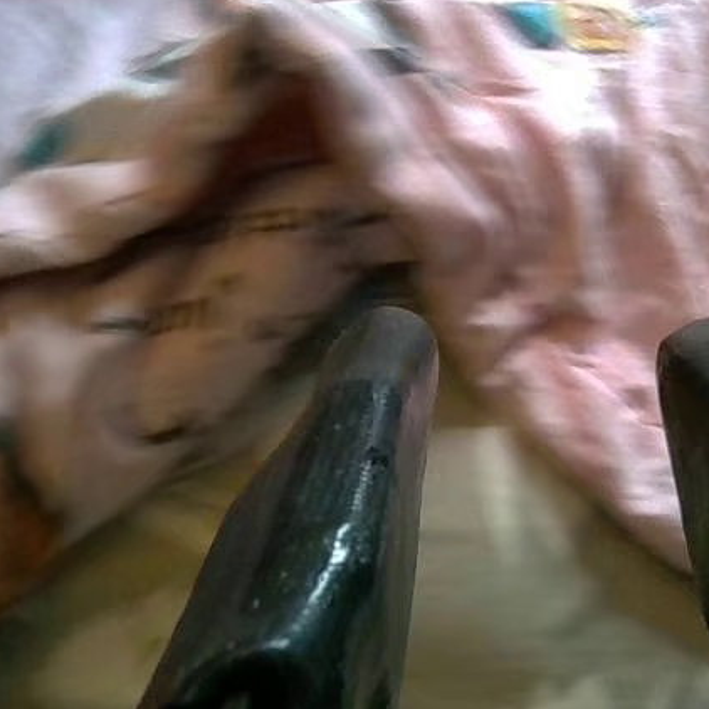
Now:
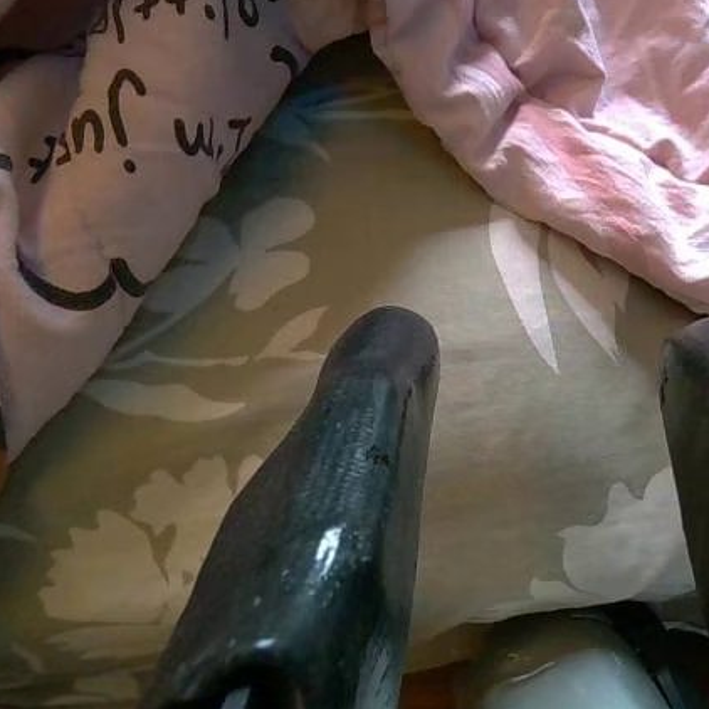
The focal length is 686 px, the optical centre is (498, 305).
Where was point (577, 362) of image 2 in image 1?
[529, 564]
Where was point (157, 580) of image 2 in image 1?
[133, 686]
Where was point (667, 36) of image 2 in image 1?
[657, 297]
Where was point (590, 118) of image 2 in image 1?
[583, 356]
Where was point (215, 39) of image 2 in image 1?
[296, 260]
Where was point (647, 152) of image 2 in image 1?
[621, 393]
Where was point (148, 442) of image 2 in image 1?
[161, 562]
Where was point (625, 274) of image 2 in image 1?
[586, 494]
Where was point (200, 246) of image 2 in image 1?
[245, 403]
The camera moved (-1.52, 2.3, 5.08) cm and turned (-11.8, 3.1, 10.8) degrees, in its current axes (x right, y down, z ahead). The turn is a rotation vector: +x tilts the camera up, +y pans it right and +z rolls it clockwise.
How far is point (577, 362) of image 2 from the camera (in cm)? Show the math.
In image 1: (529, 564)
Lens distortion: small
Corrected for the turn = (529, 564) rotated by (11.8, -3.1, -10.8) degrees = (524, 406)
Disparity in x = 524 - 577 = -53 px
Pixels from centre = 524 - 498 = 26 px
Depth = (focal length · move right - pixels from centre · move ahead) / disparity = (686 · (-1.52) - 26 · 5.08) / (-53) = (-1042.72 - 132.08) / (-53) = -1174.8 / (-53) = 22.2 cm
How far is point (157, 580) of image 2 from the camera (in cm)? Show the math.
In image 1: (133, 686)
Lens distortion: small
Corrected for the turn = (133, 686) rotated by (11.8, -3.1, -10.8) degrees = (183, 584)
Disparity in x = 183 - 157 = 26 px
Pixels from centre = 183 - 498 = -315 px
Depth = (focal length · move right - pixels from centre · move ahead) / disparity = (686 · (-1.52) - (-315) · 5.08) / 26 = (-1042.72 - (-1600.2)) / 26 = 557.48 / 26 = 21.4 cm
